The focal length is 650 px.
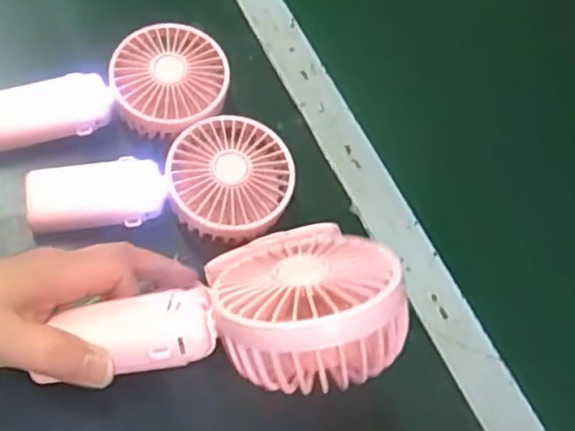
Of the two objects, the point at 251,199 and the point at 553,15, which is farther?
the point at 553,15

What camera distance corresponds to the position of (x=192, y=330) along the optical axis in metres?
0.308

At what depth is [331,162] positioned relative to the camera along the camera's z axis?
522 mm

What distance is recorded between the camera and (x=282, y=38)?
0.560 m

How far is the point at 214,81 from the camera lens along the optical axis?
47.3 cm

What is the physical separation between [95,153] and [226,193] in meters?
0.100

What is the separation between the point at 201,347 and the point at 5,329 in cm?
9.3

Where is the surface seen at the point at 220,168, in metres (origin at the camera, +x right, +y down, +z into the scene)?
(-0.046, -0.032, 0.443)

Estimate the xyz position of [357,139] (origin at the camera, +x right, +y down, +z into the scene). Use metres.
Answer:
(0.054, -0.061, 0.538)

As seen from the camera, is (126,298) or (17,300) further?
(126,298)

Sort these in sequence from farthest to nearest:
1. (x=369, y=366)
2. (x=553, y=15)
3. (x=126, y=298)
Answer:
1. (x=553, y=15)
2. (x=126, y=298)
3. (x=369, y=366)

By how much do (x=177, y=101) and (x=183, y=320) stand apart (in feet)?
0.674

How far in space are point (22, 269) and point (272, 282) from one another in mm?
130

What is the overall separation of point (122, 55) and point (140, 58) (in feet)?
0.044

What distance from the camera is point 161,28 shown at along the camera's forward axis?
0.484m

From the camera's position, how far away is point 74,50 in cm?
57.6

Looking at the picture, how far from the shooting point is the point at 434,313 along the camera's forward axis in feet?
1.632

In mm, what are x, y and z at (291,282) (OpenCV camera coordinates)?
(1, 31, 305)

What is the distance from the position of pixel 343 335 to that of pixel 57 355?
13.1 cm

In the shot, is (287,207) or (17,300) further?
(287,207)

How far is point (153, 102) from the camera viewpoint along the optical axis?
1.514 ft

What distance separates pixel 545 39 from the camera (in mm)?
709

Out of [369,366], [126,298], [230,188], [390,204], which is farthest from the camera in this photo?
[390,204]
